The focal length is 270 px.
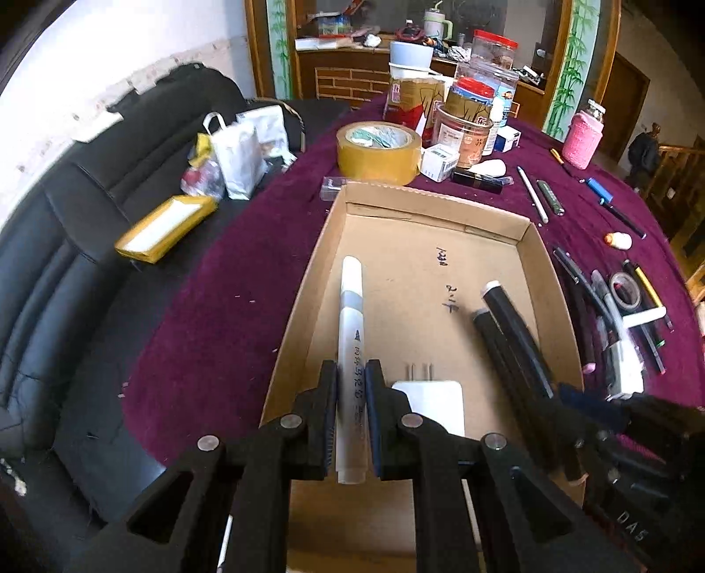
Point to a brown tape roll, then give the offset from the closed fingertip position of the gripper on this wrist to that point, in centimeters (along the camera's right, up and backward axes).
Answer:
(378, 152), offset (3.1, 19.8, -14.5)

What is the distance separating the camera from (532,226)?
0.234 metres

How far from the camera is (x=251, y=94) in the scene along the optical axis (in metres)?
1.233

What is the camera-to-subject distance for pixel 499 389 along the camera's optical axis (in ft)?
0.572

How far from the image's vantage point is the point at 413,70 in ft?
1.038

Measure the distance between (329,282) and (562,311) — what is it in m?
0.204

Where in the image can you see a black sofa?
[57,273]

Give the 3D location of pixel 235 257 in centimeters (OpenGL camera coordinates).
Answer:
(-11.3, 3.8, -24.7)

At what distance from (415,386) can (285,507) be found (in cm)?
11.7

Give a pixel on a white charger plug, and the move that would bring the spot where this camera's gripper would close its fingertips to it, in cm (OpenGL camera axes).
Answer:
[434, 406], offset (5.0, -3.0, -1.6)

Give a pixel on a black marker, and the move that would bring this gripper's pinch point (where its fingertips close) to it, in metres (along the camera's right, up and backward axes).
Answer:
[516,326], offset (0.101, 0.016, -0.012)

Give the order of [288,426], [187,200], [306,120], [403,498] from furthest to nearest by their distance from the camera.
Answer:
[306,120] → [187,200] → [403,498] → [288,426]

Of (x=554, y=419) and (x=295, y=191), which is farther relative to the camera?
(x=295, y=191)

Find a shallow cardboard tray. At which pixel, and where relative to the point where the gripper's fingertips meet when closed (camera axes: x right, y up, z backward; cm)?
(432, 207), offset (8.2, 12.5, -12.5)

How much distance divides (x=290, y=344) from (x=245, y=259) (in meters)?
0.123

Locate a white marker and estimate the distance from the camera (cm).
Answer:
(351, 318), 13.9 cm

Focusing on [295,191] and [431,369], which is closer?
[431,369]

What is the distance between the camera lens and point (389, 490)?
13.8cm

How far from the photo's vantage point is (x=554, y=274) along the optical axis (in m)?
0.195

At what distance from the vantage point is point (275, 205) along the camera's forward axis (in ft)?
0.941

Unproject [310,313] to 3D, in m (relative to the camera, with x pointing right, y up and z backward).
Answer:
(-0.029, -0.012, -0.195)

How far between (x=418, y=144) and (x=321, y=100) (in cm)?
113.7

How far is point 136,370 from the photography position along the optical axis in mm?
180
